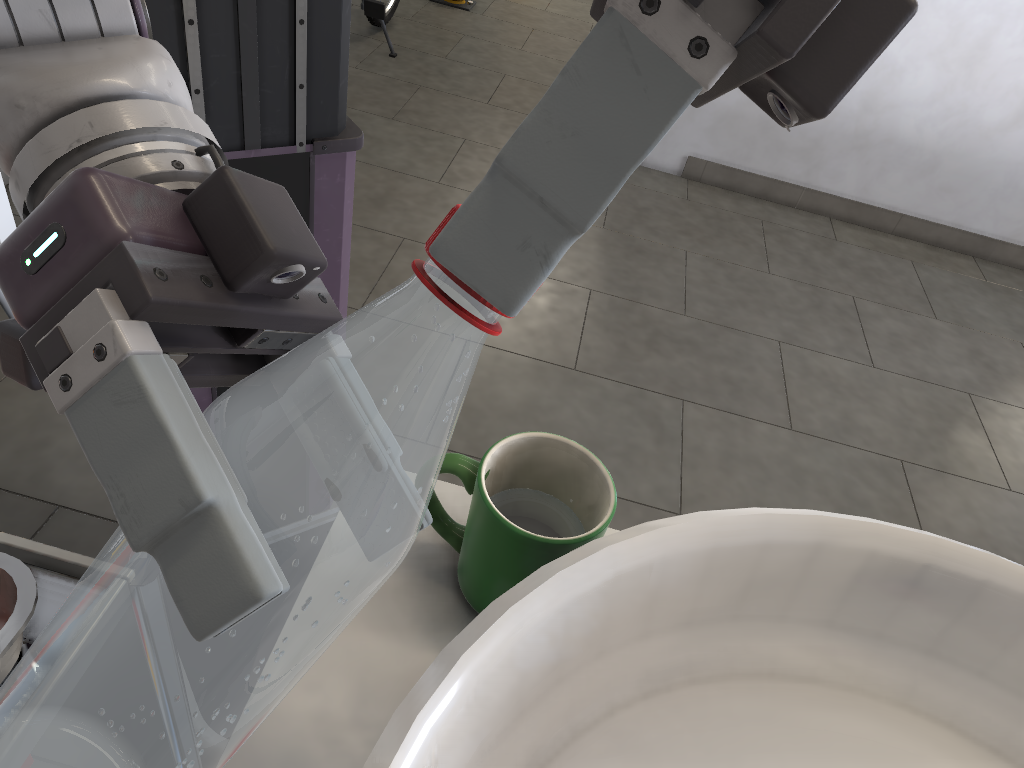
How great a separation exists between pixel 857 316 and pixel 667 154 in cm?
103.4

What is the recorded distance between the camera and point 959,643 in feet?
1.312

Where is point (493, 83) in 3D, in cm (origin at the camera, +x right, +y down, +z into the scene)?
(-8.6, -140.3, 345.7)

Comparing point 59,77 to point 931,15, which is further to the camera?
point 931,15

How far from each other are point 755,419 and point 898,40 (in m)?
1.618

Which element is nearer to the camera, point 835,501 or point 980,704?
point 980,704

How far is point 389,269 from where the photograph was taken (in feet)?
7.207

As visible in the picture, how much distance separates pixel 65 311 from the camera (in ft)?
0.690

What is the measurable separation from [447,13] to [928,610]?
14.198 ft

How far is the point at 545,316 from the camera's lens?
217.4 centimetres

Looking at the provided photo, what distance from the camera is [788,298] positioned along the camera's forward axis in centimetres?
252.2

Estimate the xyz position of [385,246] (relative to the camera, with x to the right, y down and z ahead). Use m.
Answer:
(-0.390, -0.424, 2.282)

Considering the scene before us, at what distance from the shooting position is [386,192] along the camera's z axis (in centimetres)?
252.6

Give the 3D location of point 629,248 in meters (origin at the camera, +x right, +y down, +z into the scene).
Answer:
(0.407, -0.469, 2.564)

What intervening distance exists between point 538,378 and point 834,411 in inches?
34.00

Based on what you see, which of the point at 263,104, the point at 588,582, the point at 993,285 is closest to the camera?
the point at 588,582

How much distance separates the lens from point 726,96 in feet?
9.373

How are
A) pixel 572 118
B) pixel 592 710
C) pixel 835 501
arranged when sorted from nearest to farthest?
pixel 572 118
pixel 592 710
pixel 835 501

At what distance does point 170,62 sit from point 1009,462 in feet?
7.873

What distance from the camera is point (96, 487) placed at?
1.461 metres

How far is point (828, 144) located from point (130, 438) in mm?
3163

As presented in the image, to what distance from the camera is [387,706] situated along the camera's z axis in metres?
0.400

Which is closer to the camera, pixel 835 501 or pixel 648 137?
pixel 648 137
